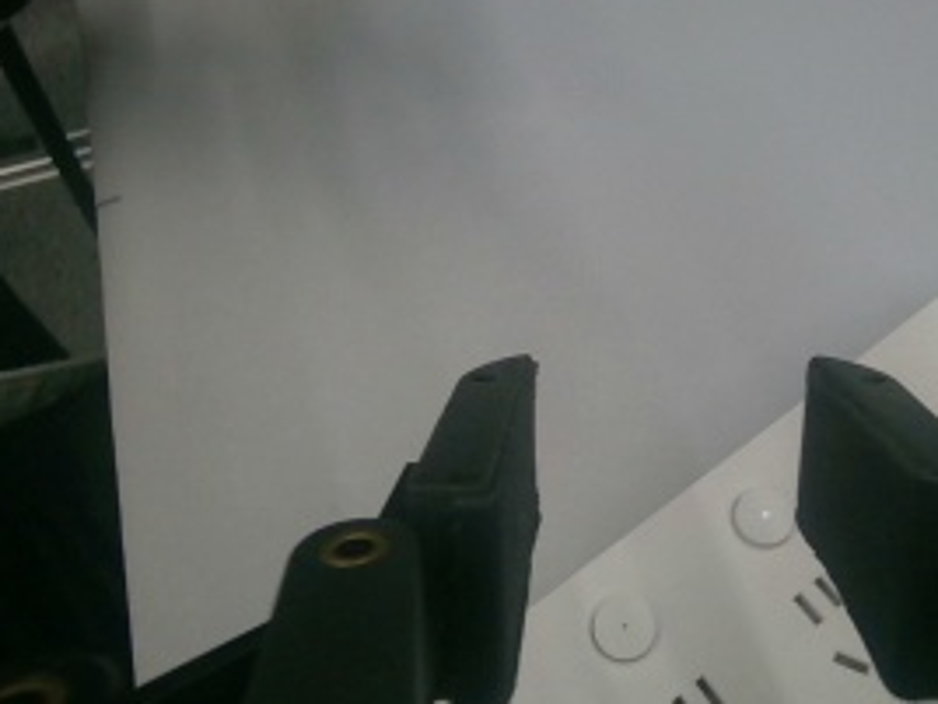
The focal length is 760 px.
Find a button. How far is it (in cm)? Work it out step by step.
Location: (628, 628)
Opposite edges: (624, 593), (624, 660)
Size in pixels = 660 − 593 = 67 px
Actual size ≈ 1.4 cm
Depth = focal length × actual size ÷ size in pixels = 760 × 1.4 ÷ 67 = 15.9 cm
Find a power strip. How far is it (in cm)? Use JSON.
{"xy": [698, 688], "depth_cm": 16.7}
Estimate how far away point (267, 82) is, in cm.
29.7
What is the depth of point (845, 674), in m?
0.168
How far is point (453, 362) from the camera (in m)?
0.240
